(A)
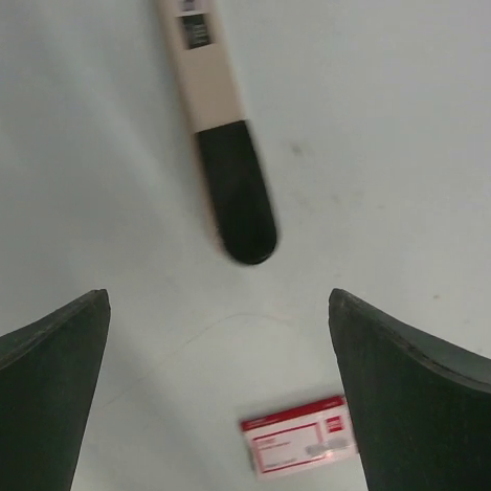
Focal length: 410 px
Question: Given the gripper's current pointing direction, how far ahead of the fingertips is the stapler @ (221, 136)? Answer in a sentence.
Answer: The along-axis distance from the fingertips to the stapler @ (221, 136) works out to 96 mm.

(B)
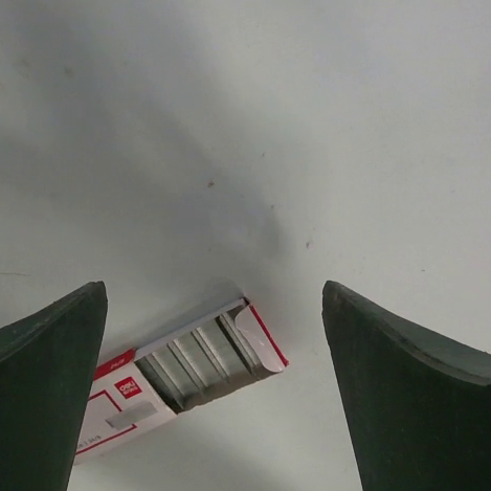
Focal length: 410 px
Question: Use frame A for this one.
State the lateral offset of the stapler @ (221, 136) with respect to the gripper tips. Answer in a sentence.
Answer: Centering the tool tip on the stapler @ (221, 136) calls for a sideways translation of 4 mm to the right.

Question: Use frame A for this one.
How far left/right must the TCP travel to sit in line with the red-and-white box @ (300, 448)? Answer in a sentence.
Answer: The side-to-side move that centers the gripper on the red-and-white box @ (300, 448) is 59 mm to the right.

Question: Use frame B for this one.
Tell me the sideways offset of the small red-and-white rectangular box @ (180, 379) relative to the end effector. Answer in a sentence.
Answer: With respect to the gripper tips, the lateral displacement of the small red-and-white rectangular box @ (180, 379) is 16 mm to the left.

